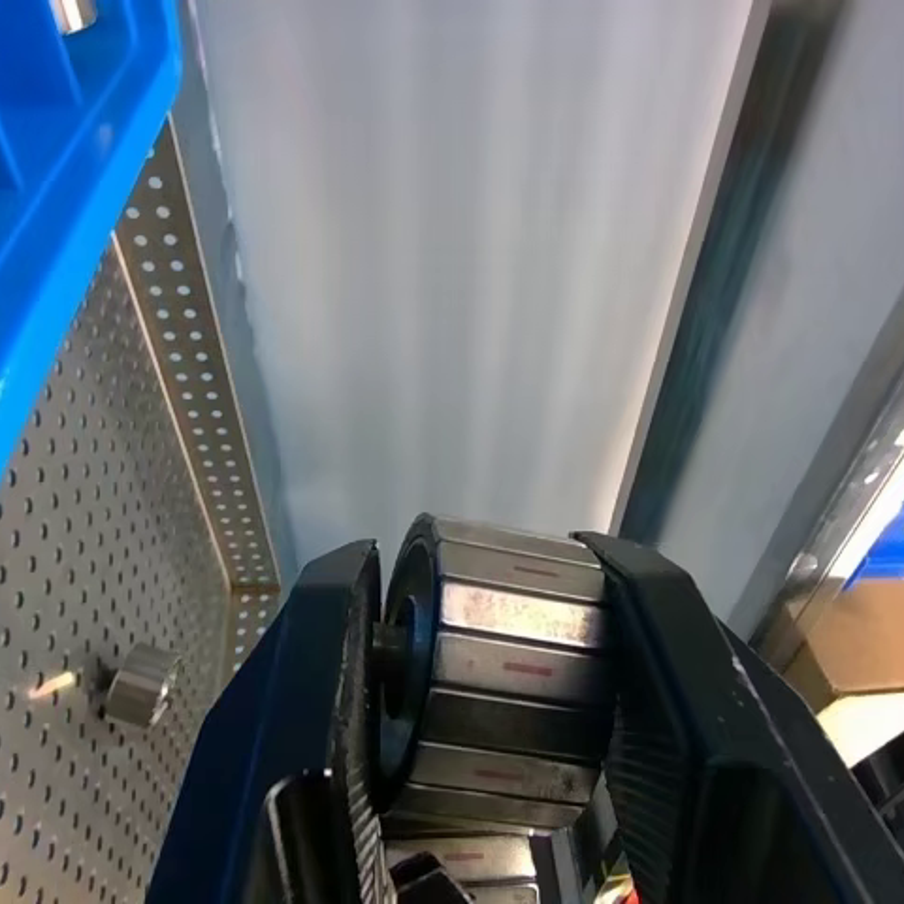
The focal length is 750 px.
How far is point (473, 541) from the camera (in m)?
0.090
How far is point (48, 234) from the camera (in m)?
0.152
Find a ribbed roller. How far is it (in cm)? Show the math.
Location: (490, 667)
Endpoints: (479, 822), (506, 530)
Size in pixels = sqrt((506 - 479)^2 + (822 - 530)^2) = 293 px
Actual size ≈ 3.4 cm
Distance = focal length * actual size / size in pixels = 750 * 3.4 / 293 = 8.7 cm
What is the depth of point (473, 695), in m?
0.080
